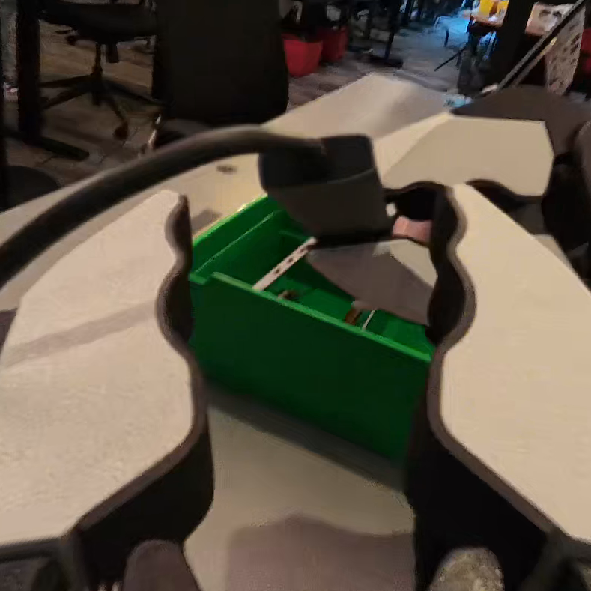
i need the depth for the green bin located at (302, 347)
425 millimeters.
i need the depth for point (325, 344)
414 millimeters.
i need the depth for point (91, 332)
89 millimeters.
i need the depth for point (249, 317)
430 millimeters.
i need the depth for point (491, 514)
68 millimeters.
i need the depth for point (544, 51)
2403 millimeters.
